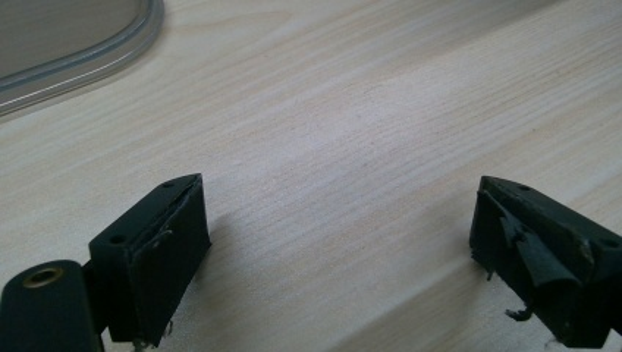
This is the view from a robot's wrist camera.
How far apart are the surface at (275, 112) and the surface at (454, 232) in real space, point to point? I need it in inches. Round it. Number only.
3

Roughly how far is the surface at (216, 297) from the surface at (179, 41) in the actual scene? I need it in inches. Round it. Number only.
4

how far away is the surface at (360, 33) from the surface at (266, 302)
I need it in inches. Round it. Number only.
5

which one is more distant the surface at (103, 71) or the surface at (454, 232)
surface at (103, 71)

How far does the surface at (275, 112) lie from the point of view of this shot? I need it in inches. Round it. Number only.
5

